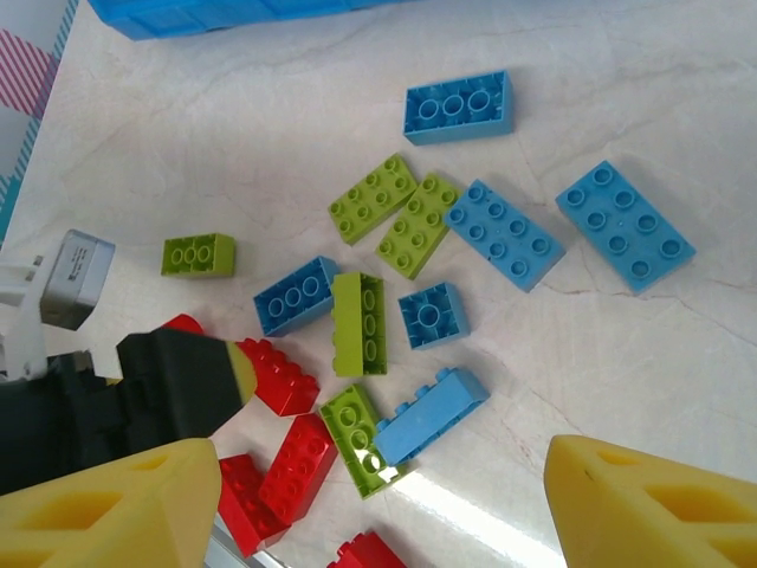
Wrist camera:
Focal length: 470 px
Input: For the slowest grab of the blue brick at (608, 210), should the gripper parked at the left or right edge of the picture be used?
Output: Left
Input: If the blue brick at (608, 210) were stacked directly on top of the lime green brick at (350, 417), which way would the blue brick at (608, 210) have to shift sideways in the image: right or left?
Output: Left
Input: After mirroring the image top-to-bottom, which would appear higher, the blue brick at (608, 210) or the lime green brick at (350, 417)?
Output: The lime green brick
Input: Which of the blue brick at (608, 210) or the lime green brick at (350, 417) leaves more empty space between itself and the bottom of the image?
Output: The blue brick
